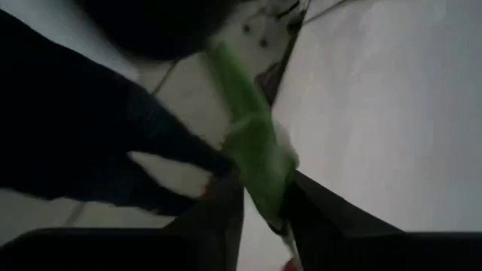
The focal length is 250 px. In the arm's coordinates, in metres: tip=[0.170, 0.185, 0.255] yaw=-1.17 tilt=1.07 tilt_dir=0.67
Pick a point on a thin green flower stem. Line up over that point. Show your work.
Thin green flower stem: at (252, 143)
Going straight down, the gripper lands at: (266, 178)
Gap right in the picture ≈ 0.006 m (measured in the arm's xy plane; from this camera angle, the point appears left of the landing spot)
Gap up in the picture ≈ -0.003 m
Picture right, in the arm's axes = (cos(yaw), sin(yaw)) = (cos(-1.17), sin(-1.17)) = (0.390, -0.921)
Picture up, in the arm's axes = (-sin(yaw), cos(yaw)) = (0.921, 0.390)
Move = gap right × picture right + gap up × picture up = 0.006 × (0.390, -0.921) + (-0.003) × (0.921, 0.390) = (0.000, -0.007) m
Goal = tip + move = (0.170, 0.185) + (0.000, -0.007) = (0.170, 0.178) m
Distance to move = √(0.000² + (-0.007)²) = 0.007 m
Lined up to begin with (within 0.02 m)? 0.007 < 0.02, so yes
